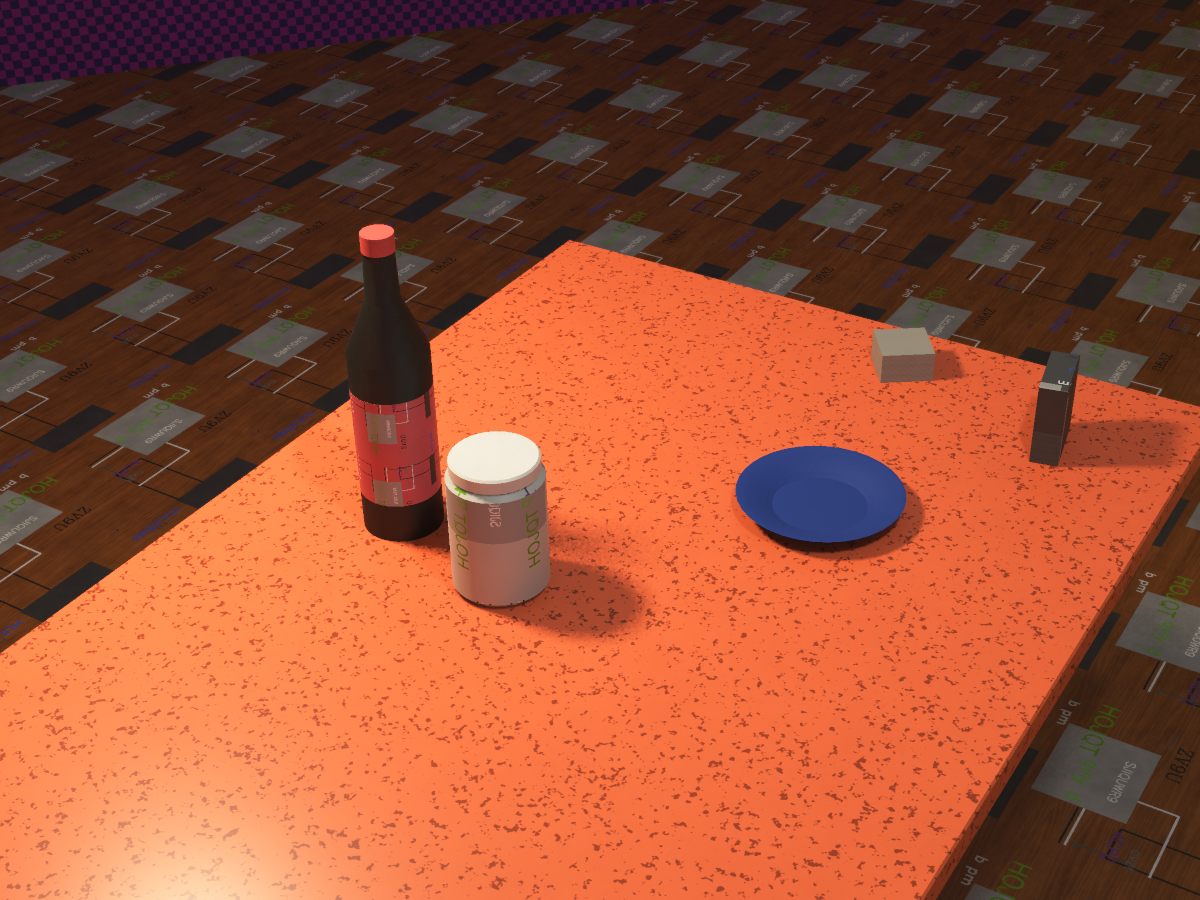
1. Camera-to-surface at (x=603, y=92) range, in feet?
15.0 ft.
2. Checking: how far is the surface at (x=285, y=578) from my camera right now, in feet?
Close to 5.4 ft.
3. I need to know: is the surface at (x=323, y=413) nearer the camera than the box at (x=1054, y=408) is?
nope
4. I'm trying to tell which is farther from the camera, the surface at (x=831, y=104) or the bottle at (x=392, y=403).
The surface at (x=831, y=104), I'd say.
